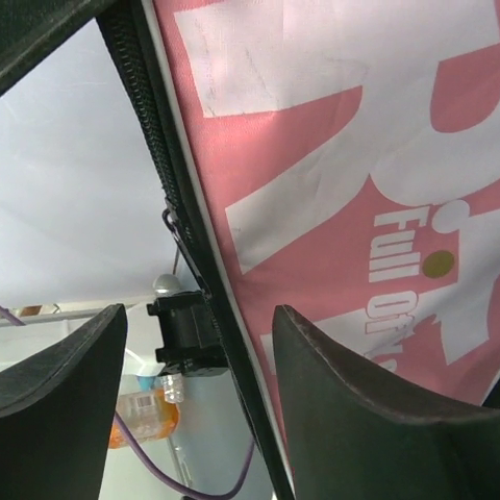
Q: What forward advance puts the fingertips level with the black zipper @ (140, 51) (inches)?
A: That'd be 0.8 inches.
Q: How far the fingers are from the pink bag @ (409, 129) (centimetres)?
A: That's about 8.5 centimetres.
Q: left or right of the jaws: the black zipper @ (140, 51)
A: Looks like left.
